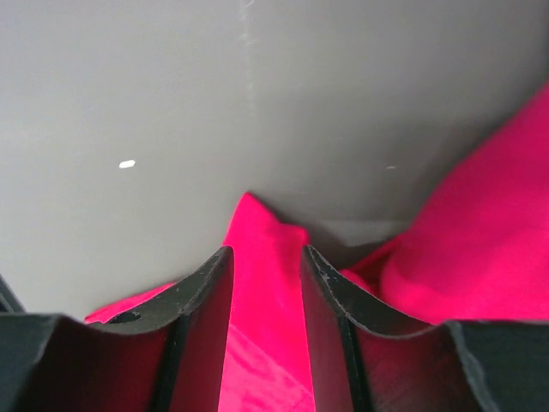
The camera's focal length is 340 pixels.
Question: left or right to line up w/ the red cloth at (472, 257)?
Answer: Right.

